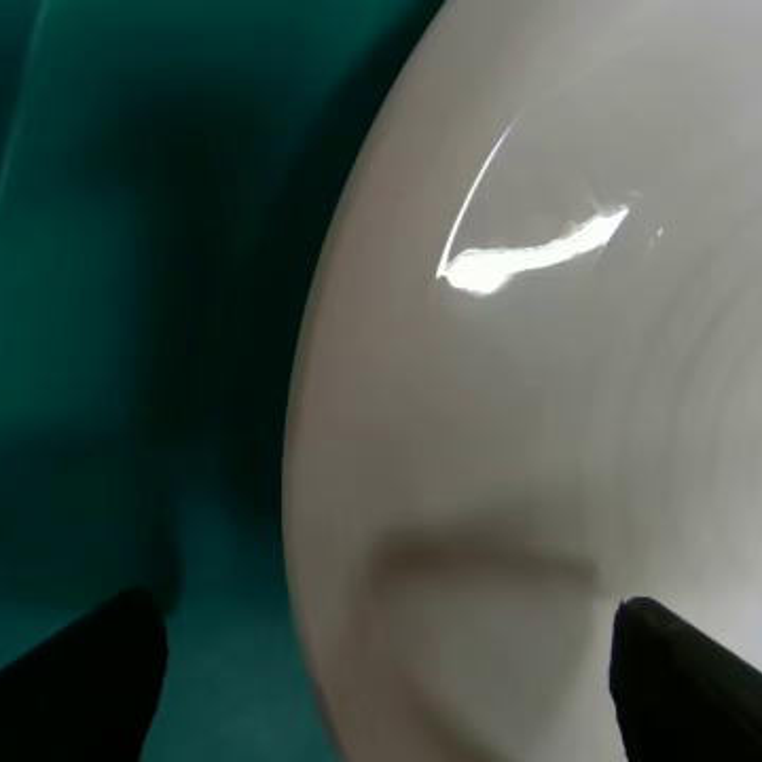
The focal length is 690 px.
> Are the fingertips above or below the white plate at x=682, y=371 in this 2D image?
below
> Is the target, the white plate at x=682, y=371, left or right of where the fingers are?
right
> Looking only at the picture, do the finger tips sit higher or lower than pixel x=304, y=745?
higher
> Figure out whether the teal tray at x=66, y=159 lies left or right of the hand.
left
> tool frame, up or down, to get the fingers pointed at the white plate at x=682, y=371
up
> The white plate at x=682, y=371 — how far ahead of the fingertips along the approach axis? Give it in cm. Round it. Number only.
2
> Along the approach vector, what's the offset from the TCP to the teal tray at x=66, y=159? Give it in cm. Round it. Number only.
2
